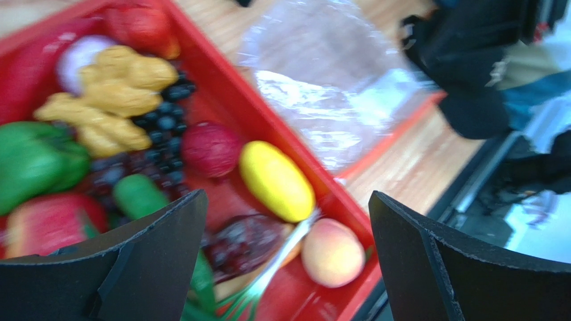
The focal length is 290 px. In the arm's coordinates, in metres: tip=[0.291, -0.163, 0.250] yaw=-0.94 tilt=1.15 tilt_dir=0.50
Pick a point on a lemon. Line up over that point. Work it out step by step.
Lemon: at (274, 179)
Where the gripper would land: (237, 221)
Gap right in the picture ≈ 0.036 m
Gap up in the picture ≈ 0.047 m
Picture right, in the arm's axes = (cos(yaw), sin(yaw)) = (cos(-0.94), sin(-0.94)) = (0.590, -0.808)
Picture up, in the arm's axes = (-sin(yaw), cos(yaw)) = (0.808, 0.590)
Move = gap right * picture right + gap up * picture up = 0.036 * (0.590, -0.808) + 0.047 * (0.808, 0.590) = (0.059, -0.001) m
Goal = tip + move = (0.291, -0.163) + (0.059, -0.001) = (0.350, -0.164) m
Length of the move = sqrt(0.059^2 + (-0.001)^2) = 0.059 m
Lined up before the move (within 0.02 m)? 0.059 >= 0.02, so no
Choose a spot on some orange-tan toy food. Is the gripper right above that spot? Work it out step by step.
Orange-tan toy food: at (126, 78)
Where the gripper would land: (237, 221)
Gap right in the picture ≈ -0.125 m
Gap up in the picture ≈ 0.132 m
Picture right, in the arm's axes = (cos(yaw), sin(yaw)) = (cos(-0.94), sin(-0.94)) = (0.590, -0.808)
Picture up, in the arm's axes = (-sin(yaw), cos(yaw)) = (0.808, 0.590)
Move = gap right * picture right + gap up * picture up = -0.125 * (0.590, -0.808) + 0.132 * (0.808, 0.590) = (0.033, 0.179) m
Goal = tip + move = (0.291, -0.163) + (0.033, 0.179) = (0.324, 0.016) m
Length of the move = sqrt(0.033^2 + 0.179^2) = 0.182 m
Lined up (within 0.02 m)? 0.182 >= 0.02, so no
